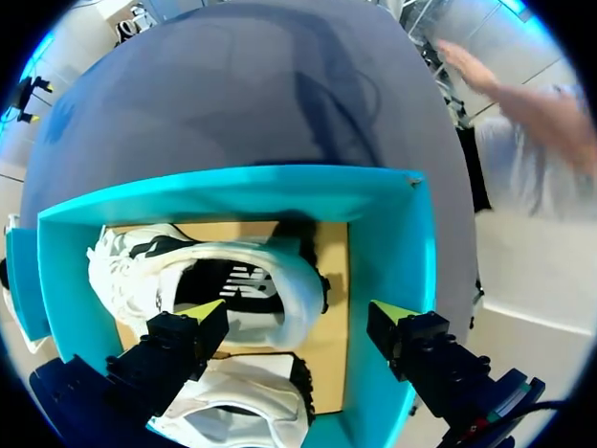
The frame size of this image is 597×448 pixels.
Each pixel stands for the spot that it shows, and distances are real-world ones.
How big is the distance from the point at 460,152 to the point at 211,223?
0.403m

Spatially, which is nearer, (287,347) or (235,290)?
(287,347)

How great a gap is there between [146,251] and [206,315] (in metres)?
0.110

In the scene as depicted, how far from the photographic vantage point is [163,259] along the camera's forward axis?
0.368 feet

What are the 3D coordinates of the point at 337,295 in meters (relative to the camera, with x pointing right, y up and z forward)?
(0.044, -0.080, 0.216)

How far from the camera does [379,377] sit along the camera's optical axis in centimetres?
12.1

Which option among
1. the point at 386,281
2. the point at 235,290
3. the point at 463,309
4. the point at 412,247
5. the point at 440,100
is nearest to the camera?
the point at 412,247

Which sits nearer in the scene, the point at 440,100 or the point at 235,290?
the point at 235,290

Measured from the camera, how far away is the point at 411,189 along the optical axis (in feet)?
0.307

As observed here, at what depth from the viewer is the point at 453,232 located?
0.237m

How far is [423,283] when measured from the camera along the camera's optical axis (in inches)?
3.42

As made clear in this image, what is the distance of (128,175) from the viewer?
8.70 inches

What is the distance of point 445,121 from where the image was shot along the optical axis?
10.09 inches

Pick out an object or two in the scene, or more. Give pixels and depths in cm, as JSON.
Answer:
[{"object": "shoe", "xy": [292, 270], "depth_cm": 12.1}]

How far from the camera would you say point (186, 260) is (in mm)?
119

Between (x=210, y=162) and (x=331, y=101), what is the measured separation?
18.2 cm

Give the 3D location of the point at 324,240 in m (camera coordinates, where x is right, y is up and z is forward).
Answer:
(0.029, -0.018, 0.221)

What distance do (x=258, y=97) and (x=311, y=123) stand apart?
0.086m
